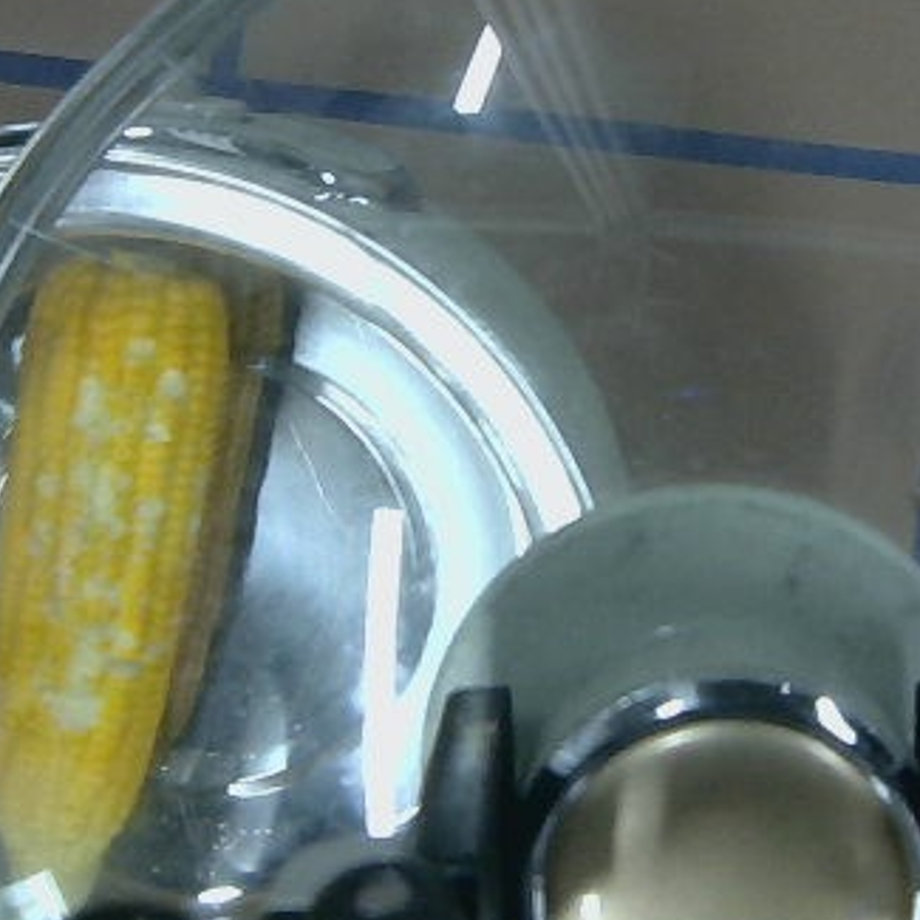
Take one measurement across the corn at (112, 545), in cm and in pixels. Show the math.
Actual span ≈ 16.5 cm
Edges: (63, 892), (153, 261)
Apparent span = √((153 - 63)² + (892 - 261)²) = 637 px
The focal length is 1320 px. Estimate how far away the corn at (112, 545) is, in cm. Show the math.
Distance = focal length × actual span / apparent span = 1320 × 16.5 / 637 = 34.2 cm
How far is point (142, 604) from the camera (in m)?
0.334
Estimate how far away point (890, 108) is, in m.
0.422
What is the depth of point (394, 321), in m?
0.295
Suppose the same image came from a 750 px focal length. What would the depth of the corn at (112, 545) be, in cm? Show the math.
Distance = focal length × actual span / apparent span = 750 × 16.5 / 637 = 19.4 cm
